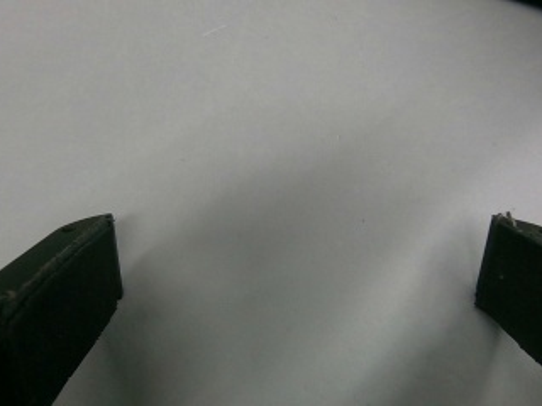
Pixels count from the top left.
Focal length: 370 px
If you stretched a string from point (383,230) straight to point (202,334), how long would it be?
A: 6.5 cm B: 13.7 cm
A
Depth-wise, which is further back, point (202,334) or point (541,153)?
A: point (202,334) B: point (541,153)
B
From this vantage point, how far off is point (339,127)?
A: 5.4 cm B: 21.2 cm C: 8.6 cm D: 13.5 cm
D
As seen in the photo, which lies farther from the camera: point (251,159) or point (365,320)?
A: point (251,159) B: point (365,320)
A
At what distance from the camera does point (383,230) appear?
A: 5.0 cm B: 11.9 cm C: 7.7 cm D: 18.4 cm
B
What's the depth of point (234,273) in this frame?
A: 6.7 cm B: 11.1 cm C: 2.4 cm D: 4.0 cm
B
